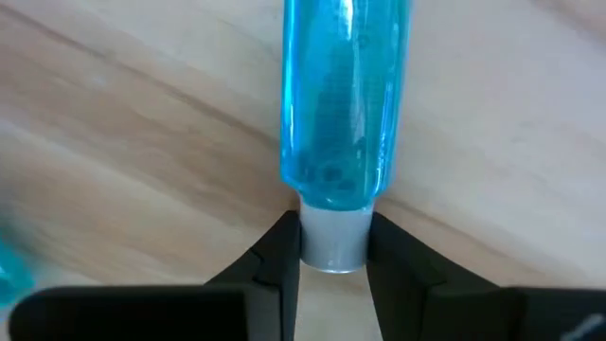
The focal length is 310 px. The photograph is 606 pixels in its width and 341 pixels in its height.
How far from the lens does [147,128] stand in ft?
0.341

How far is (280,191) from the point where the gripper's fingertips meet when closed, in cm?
2.2

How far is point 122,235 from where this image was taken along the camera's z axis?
0.112 meters

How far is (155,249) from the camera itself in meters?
0.114

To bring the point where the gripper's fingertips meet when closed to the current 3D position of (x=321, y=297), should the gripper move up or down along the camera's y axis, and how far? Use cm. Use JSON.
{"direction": "down", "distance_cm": 3.1}

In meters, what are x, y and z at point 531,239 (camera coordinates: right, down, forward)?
(0.089, 0.026, 0.118)

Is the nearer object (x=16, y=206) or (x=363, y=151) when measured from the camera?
(x=363, y=151)

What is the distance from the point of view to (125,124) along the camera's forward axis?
4.07 inches

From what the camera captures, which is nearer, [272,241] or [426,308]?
[426,308]

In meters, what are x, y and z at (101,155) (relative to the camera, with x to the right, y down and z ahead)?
(-0.070, -0.005, 0.105)

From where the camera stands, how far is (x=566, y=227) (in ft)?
0.386

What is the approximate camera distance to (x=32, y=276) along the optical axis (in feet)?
0.373

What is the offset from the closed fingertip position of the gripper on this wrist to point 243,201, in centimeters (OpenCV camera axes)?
(-3.2, -0.8, 0.2)

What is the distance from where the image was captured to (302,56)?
0.082 meters

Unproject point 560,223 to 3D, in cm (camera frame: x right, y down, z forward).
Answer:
(9.9, 2.0, 11.7)

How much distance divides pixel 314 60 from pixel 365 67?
1.3 cm

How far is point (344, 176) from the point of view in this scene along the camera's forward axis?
0.088 meters

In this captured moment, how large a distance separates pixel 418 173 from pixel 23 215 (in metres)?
0.143

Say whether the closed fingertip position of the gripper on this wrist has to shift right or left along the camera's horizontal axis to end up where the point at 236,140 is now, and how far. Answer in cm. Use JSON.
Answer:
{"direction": "left", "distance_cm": 3.3}

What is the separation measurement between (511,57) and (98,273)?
16.7 cm

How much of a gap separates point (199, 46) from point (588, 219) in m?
0.156

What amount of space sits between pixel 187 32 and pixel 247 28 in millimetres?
19

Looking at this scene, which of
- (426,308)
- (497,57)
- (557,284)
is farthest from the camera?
(557,284)

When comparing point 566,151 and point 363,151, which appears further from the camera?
point 566,151

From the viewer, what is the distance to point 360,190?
0.294ft

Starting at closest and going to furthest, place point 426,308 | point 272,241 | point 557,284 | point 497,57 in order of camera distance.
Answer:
point 426,308
point 272,241
point 497,57
point 557,284

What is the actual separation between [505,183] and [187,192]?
0.116 m
